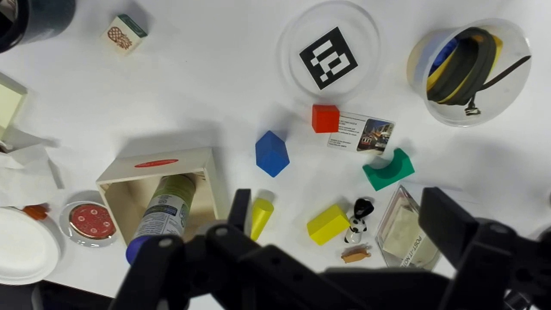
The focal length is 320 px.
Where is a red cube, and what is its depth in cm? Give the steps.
Location: (325, 119)
Opposite edges: (311, 119), (339, 119)
Size in the image = 339 - 311 = 28 px
Physical size ≈ 3.5 cm
Distance from the camera = focal length * physical size / size in the image = 320 * 3.5 / 28 = 40.0 cm
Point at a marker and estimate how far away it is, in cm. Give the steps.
Location: (329, 58)
Opposite edges: (308, 71), (348, 46)
Size in the image = sqrt((348 - 308)^2 + (71 - 46)^2) = 47 px
Physical size ≈ 5.7 cm
Distance from the camera = focal length * physical size / size in the image = 320 * 5.7 / 47 = 38.8 cm
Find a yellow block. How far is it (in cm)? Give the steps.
Location: (328, 224)
Opposite edges: (310, 237), (345, 213)
Size in the image = sqrt((345 - 310)^2 + (237 - 213)^2) = 42 px
Physical size ≈ 6.5 cm
Distance from the camera = focal length * physical size / size in the image = 320 * 6.5 / 42 = 49.5 cm
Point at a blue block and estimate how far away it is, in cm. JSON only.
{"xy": [272, 154], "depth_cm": 38.4}
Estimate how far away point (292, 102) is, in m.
0.41
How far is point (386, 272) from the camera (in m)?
0.10
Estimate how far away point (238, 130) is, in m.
0.43
